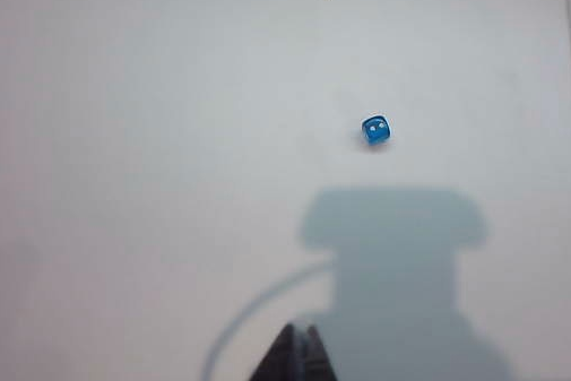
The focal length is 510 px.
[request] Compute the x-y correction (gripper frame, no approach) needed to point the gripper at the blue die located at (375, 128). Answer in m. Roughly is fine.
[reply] right 0.02, down 0.05
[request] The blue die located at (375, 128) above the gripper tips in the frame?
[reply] yes
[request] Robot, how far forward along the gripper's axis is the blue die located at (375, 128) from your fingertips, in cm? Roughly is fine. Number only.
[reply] 16
